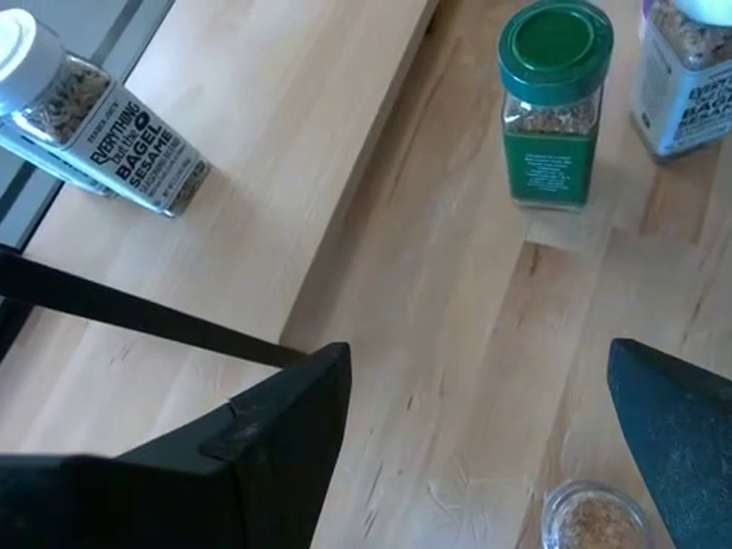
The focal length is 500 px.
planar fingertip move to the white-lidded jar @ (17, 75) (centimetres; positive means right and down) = (-17.3, -6.5)
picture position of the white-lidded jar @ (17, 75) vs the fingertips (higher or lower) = higher
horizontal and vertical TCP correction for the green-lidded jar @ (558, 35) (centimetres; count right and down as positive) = (+4.0, -7.9)
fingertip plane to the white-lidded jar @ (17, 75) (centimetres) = 11.1
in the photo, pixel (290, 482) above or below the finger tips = below
